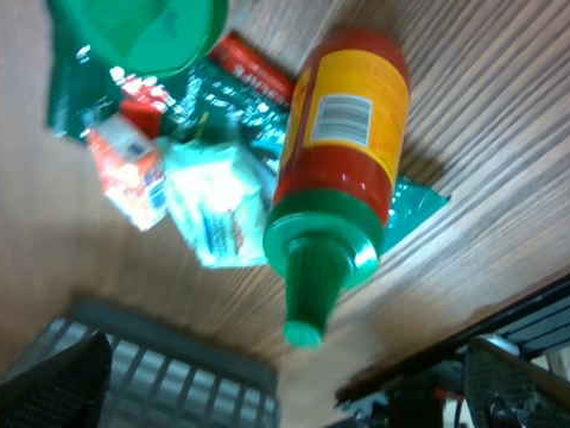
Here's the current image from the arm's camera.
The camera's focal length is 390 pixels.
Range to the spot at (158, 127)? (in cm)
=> approximately 28.3 centimetres
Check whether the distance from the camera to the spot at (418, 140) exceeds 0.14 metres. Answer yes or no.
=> yes
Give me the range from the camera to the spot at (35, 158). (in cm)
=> approximately 36.6 centimetres
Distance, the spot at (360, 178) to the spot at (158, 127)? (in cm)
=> approximately 19.8 centimetres
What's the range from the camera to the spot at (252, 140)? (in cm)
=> approximately 27.0 centimetres
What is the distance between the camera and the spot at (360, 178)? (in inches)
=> approximately 5.2 inches
